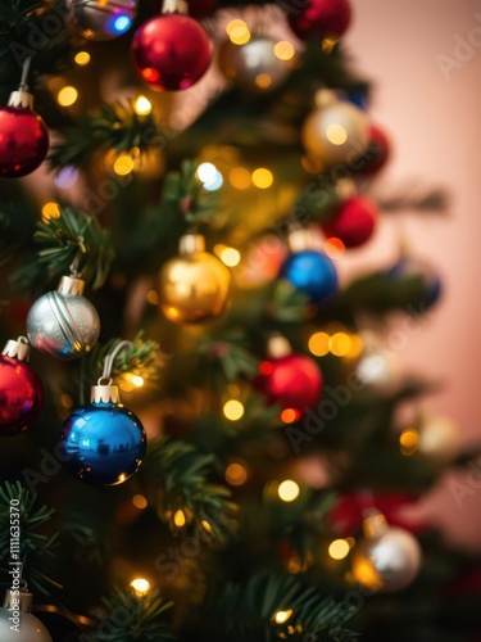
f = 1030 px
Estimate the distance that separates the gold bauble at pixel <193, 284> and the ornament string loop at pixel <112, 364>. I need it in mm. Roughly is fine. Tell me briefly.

About 117 mm, straight-line.

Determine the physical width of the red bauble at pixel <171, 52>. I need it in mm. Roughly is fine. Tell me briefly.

Something like 62 mm.

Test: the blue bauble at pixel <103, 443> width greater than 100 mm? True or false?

False.

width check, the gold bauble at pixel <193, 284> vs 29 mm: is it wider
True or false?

True.

